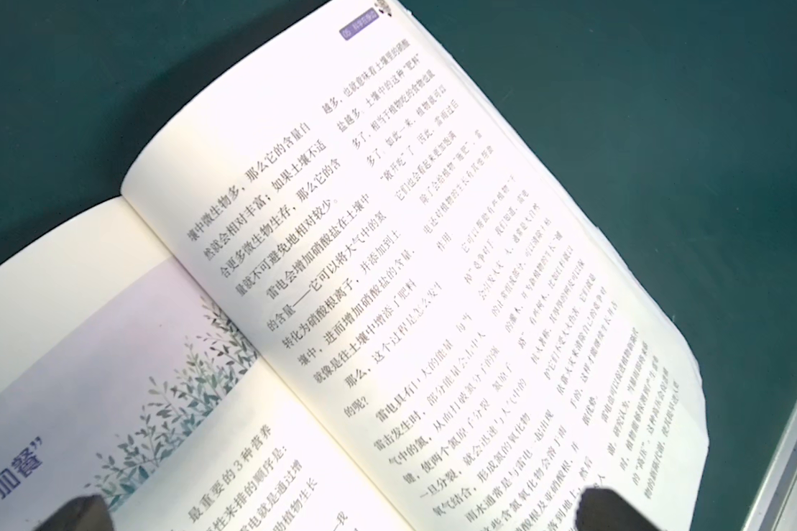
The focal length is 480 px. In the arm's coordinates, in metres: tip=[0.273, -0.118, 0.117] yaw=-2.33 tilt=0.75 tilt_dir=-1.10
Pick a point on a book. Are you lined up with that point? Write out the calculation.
Book: at (341, 353)
Spot straight below the gripper: (279, 409)
Error right in the picture ≈ 0.019 m
Error up in the picture ≈ 0.018 m
Picture right, in the arm's axes = (cos(yaw), sin(yaw)) = (cos(-2.33), sin(-2.33)) = (-0.688, -0.725)
Picture up, in the arm's axes = (-sin(yaw), cos(yaw)) = (0.725, -0.688)
Move = error right × picture right + error up × picture up = 0.019 × (-0.688, -0.725) + 0.018 × (0.725, -0.688) = (0.000, -0.026) m
Target = tip + move = (0.273, -0.118) + (0.000, -0.026) = (0.273, -0.144) m
Length of the move = √(0.000² + (-0.026)²) = 0.026 m
Lined up (within 0.02 m)? 0.026 ≥ 0.02, so no
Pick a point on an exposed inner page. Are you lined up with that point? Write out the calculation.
Exposed inner page: at (336, 187)
Spot straight below the gripper: (279, 409)
Error right in the picture ≈ 0.015 m
Error up in the picture ≈ 0.072 m
Picture right, in the arm's axes = (cos(yaw), sin(yaw)) = (cos(-2.33), sin(-2.33)) = (-0.688, -0.725)
Picture up, in the arm's axes = (-sin(yaw), cos(yaw)) = (0.725, -0.688)
Move = error right × picture right + error up × picture up = 0.015 × (-0.688, -0.725) + 0.072 × (0.725, -0.688) = (0.042, -0.060) m
Target = tip + move = (0.273, -0.118) + (0.042, -0.060) = (0.315, -0.178) m
Length of the move = √(0.042² + (-0.060)²) = 0.073 m
Lined up (within 0.02 m)? 0.073 ≥ 0.02, so no
